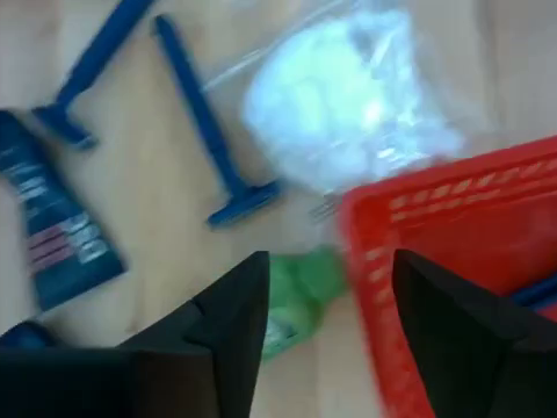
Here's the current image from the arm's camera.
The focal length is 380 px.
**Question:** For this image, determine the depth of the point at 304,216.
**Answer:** About 17.5 cm.

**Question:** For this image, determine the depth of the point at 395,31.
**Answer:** About 15.4 cm.

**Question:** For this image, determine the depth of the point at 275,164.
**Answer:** About 17.3 cm.

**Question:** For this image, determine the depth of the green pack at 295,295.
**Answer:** About 15.6 cm.

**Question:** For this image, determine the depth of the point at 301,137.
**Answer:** About 15.1 cm.

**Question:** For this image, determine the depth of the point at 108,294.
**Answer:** About 20.0 cm.

